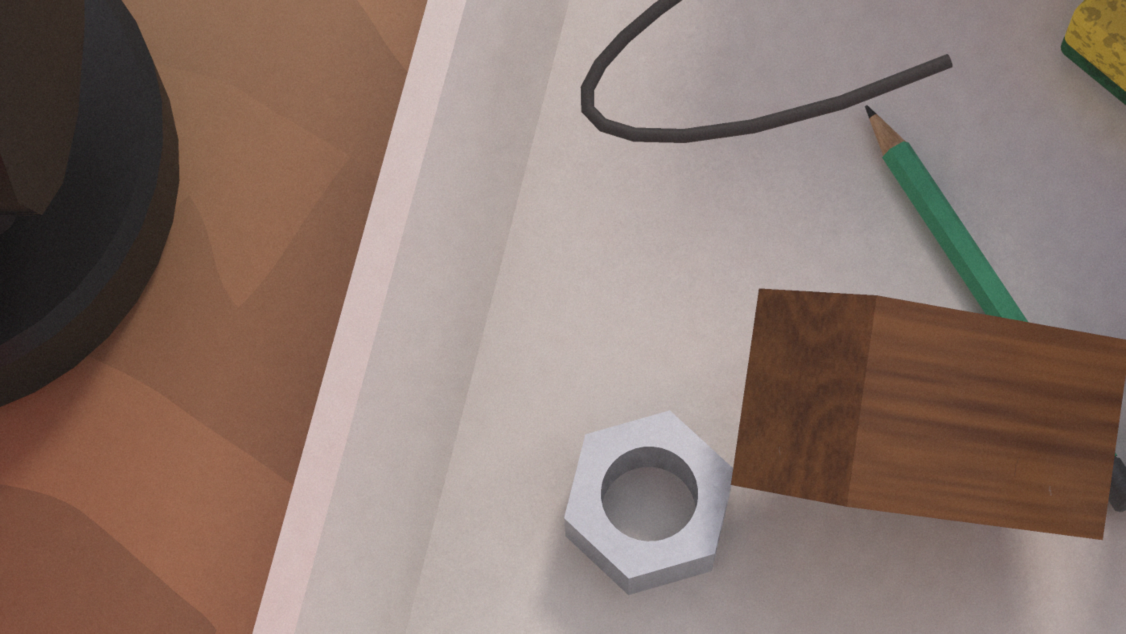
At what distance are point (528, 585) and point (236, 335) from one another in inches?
4.08

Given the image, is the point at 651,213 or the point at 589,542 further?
the point at 651,213

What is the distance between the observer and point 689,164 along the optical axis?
70.1 cm

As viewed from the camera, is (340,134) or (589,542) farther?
(340,134)

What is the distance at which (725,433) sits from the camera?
2.224ft

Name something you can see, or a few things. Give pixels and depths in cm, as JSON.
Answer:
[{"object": "block", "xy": [930, 412], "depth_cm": 60.0}]

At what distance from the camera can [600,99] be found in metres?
0.71

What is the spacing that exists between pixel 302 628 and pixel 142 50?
229 mm

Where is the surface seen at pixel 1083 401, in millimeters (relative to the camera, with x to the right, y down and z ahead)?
(124, 20, 621)

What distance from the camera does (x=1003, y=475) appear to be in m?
0.61

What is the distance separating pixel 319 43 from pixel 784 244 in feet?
0.46

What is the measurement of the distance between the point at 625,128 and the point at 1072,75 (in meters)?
0.17

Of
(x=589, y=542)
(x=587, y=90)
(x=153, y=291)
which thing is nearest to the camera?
(x=587, y=90)

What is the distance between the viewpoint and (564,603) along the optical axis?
0.67 metres

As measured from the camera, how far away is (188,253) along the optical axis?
0.70 m

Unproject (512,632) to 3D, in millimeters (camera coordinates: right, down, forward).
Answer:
(-13, 80, 663)

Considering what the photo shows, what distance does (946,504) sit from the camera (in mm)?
603

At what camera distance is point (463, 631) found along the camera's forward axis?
2.176 ft
